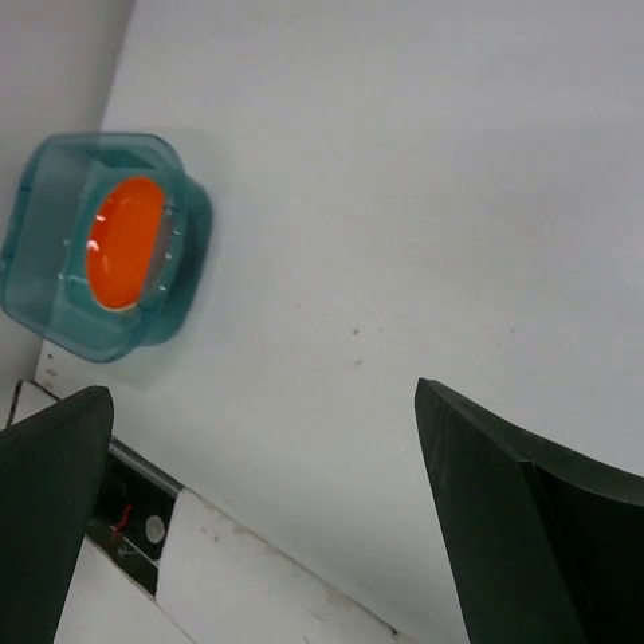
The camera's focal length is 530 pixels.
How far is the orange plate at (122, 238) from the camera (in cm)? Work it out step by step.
Actual size ~ 15.3 cm
Edge pixels: (104, 306), (137, 178)
Apparent size = sqrt((137 - 104)**2 + (306 - 178)**2) = 132 px
Depth = focal length * actual size / apparent size = 530 * 15.3 / 132 = 61.4 cm
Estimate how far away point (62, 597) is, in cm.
11.5
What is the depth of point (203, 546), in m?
0.53
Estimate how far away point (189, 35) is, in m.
0.68
